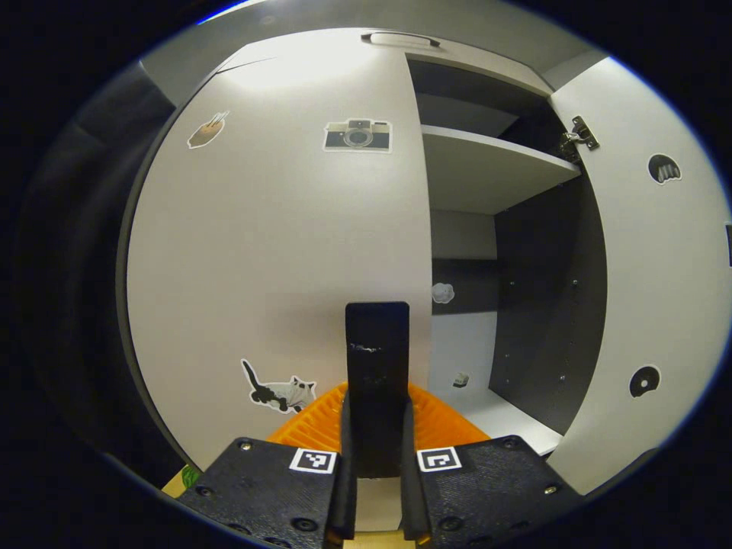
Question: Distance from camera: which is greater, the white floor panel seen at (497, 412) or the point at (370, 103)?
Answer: The white floor panel seen at (497, 412)

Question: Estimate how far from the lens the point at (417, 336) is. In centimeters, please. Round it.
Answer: 14 cm

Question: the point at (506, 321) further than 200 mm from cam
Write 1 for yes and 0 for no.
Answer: 1

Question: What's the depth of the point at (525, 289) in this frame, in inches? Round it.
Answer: 14 in

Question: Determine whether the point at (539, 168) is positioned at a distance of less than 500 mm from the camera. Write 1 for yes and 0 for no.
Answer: 1

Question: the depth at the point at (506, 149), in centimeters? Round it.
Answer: 20 cm

